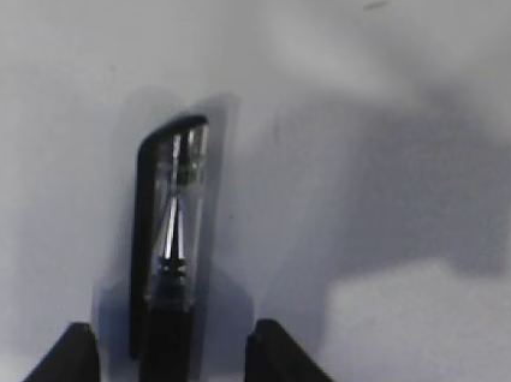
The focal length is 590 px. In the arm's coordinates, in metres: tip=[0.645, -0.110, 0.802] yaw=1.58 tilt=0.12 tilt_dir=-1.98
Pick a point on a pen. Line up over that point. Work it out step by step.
Pen: at (167, 311)
Spot straight below the gripper: (167, 338)
Offset right in the picture ~ 0.000 m
Offset up in the picture ~ 0.008 m
Picture right, in the arm's axes = (cos(yaw), sin(yaw)) = (cos(1.58), sin(1.58)) = (-0.009, 1.000)
Picture up, in the arm's axes = (-sin(yaw), cos(yaw)) = (-1.000, -0.009)
Move = offset right * picture right + offset up * picture up = 0.000 * (-0.009, 1.000) + 0.008 * (-1.000, -0.009) = (-0.008, 0.000) m
Goal = tip + move = (0.645, -0.110) + (-0.008, 0.000) = (0.637, -0.110) m
Length of the move = sqrt((-0.008)**2 + 0.000**2) = 0.008 m
Lined up to begin with (within 0.02 m)? 0.008 < 0.02, so yes
